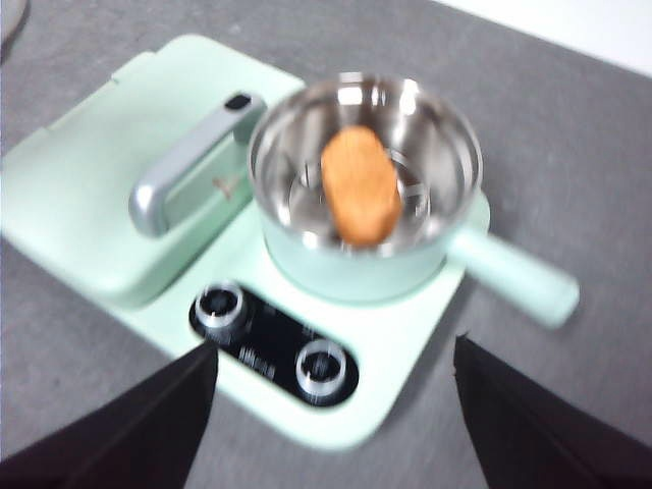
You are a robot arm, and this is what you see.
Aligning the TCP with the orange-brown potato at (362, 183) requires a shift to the right.
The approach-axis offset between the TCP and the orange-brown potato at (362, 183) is 19.0 cm.
